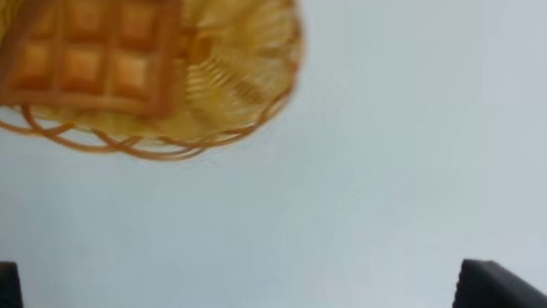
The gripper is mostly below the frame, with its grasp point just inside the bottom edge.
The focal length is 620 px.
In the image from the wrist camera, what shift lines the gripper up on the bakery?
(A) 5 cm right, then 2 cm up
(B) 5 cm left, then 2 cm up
B
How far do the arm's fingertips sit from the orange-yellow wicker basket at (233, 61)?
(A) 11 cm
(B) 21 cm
B
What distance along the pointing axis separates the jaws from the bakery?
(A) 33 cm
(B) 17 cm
B
